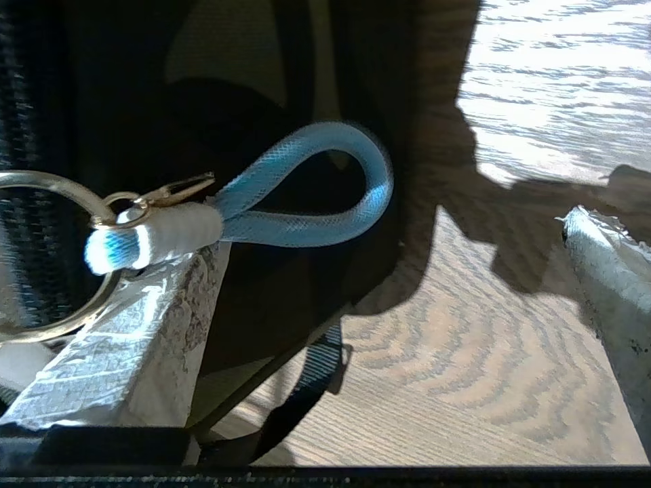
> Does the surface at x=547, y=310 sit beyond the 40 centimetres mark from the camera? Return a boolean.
false
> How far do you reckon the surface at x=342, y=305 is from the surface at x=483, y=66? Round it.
About 13 centimetres apart.
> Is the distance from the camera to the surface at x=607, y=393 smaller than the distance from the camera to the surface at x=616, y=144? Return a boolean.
false
